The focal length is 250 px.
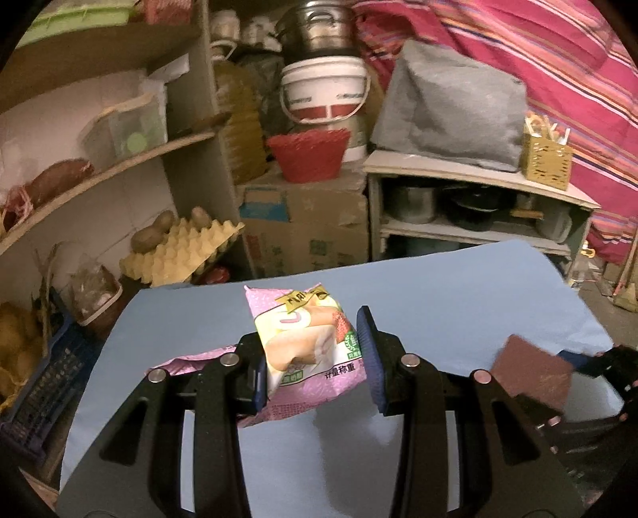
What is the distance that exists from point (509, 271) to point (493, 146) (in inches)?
17.47

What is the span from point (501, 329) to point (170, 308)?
435 millimetres

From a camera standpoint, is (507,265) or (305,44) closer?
(507,265)

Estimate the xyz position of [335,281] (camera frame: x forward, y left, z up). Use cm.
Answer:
(31.5, -2.2, -3.5)

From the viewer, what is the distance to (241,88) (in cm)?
62.0

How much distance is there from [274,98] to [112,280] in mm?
798

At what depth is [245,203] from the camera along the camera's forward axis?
0.643 m

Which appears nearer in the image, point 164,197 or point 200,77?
point 200,77

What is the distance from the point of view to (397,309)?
0.268 metres

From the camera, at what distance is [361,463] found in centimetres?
13.7

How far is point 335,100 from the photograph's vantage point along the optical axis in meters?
0.663

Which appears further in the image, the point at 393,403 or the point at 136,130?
the point at 136,130

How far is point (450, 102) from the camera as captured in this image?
504 millimetres

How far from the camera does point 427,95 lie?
0.531m

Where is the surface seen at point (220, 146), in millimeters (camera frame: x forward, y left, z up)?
(541, 247, 271)

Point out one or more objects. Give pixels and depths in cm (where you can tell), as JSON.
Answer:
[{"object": "blue crate", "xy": [48, 383]}, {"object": "blue table", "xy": [438, 299], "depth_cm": 27.0}, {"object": "pink snack wrapper", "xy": [307, 351], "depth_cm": 8.5}, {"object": "white bucket", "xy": [324, 92], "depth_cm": 64.8}, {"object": "cardboard box", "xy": [303, 227], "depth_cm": 61.7}, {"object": "red basket", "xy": [309, 154], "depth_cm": 57.8}]

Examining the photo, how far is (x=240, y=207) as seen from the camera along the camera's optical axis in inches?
25.79

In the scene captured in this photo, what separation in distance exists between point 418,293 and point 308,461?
0.225 metres
